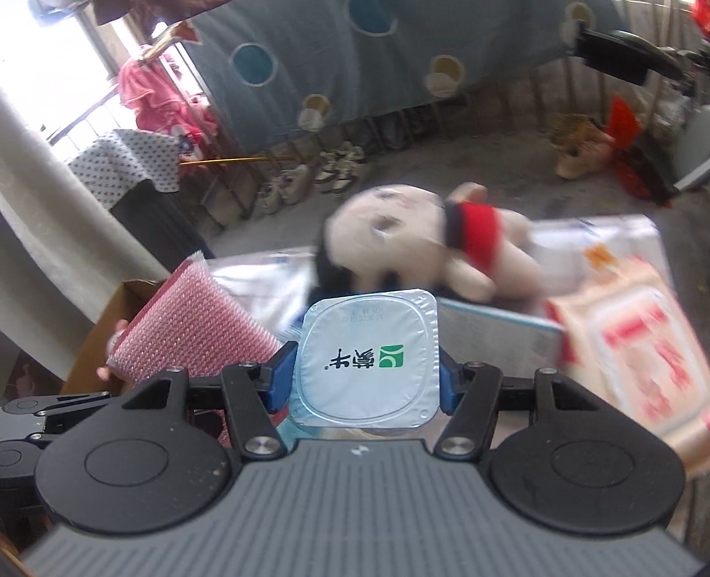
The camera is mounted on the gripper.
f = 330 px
Who's farther from the camera here, the spot at column 440, row 212 or the spot at column 164, row 220? -> The spot at column 164, row 220.
The spot at column 448, row 146: less than 1000 mm from camera? -> No.
Is distance camera to the spot at column 419, row 135 smaller than 600 mm? -> No.
How far does the spot at column 447, row 178 lie from the point of view of this shot? Answer in millimeters. A rough figure will do. -> 1194 mm.
I'd like to know the distance between the spot at column 618, row 399 and the spot at column 447, row 178. Answer in millimeters. A rough figure will do. -> 1131 mm.
